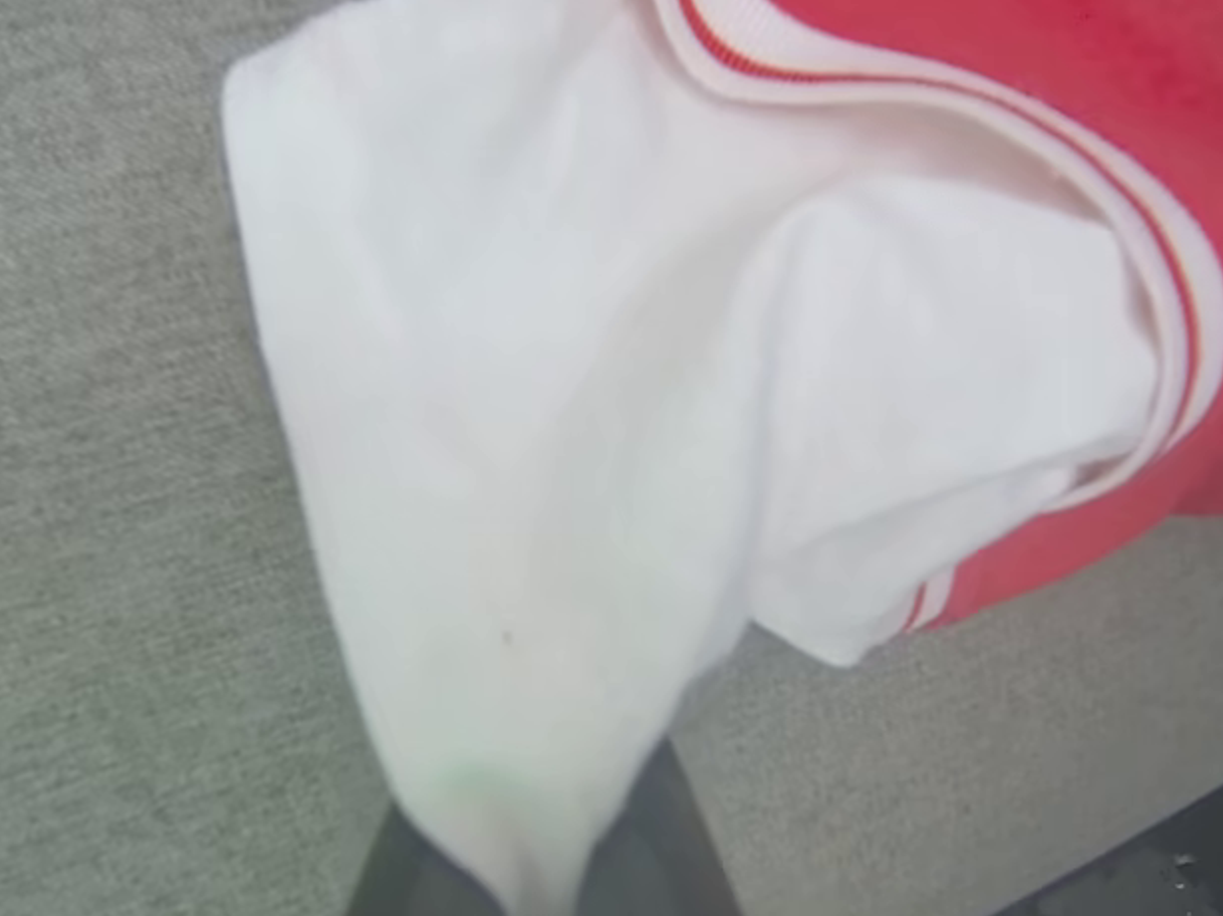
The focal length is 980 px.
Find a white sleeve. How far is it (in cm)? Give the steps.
Location: (554, 345)
Endpoints: (286, 38), (870, 647)
Apparent span = √((870 − 286)² + (647 − 38)²) = 844 px
Real span ≈ 11.2 cm
Distance = focal length × real span ÷ apparent span = 980 × 11.2 ÷ 844 = 13.0 cm
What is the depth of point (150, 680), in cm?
12.5
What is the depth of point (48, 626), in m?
0.121
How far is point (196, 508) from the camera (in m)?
0.125
